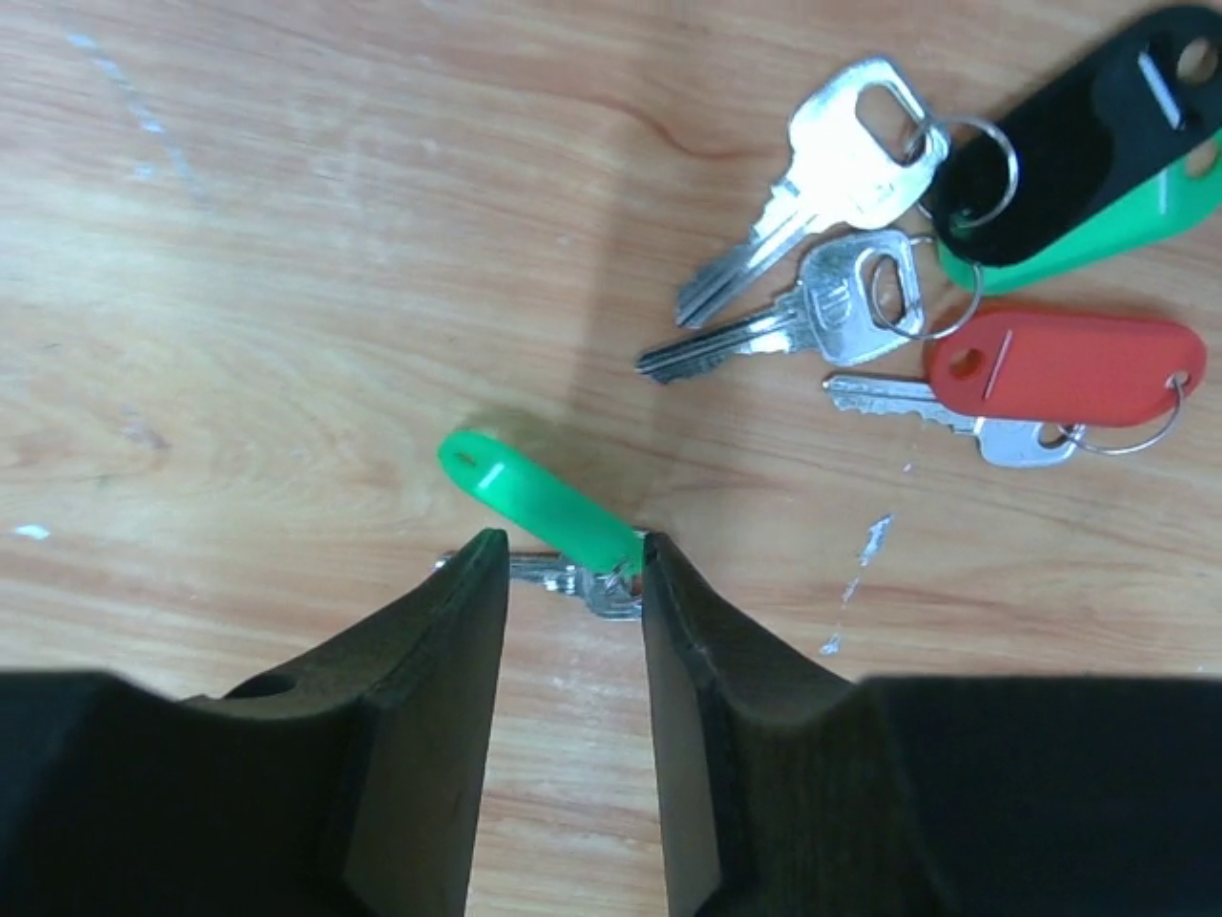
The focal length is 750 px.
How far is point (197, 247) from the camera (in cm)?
13.5
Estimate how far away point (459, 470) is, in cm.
15.1
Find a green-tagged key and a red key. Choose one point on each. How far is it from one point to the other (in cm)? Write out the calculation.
Green-tagged key: pixel (493, 472), depth: about 14.9 cm
Red key: pixel (1020, 363), depth: about 13.5 cm
Offset in the image plane: about 10.1 cm
Depth offset = 14.9 - 13.5 = 1.4 cm
Total distance = sqrt(offset in the image plane^2 + depth offset^2) = sqrt(10.1^2 + 1.4^2) = 10.2 cm
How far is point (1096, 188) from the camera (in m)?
0.12
